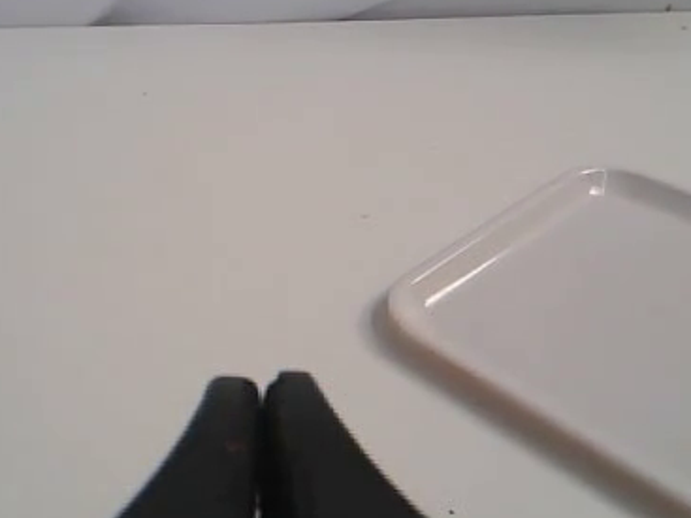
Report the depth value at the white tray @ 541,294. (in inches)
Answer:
17.3 in
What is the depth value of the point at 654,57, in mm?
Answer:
666 mm
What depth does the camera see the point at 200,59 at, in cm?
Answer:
65.0 cm
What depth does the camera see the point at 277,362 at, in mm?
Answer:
394 mm
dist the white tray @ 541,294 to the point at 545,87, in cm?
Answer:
22.7 cm
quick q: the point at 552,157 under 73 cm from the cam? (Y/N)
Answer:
Y
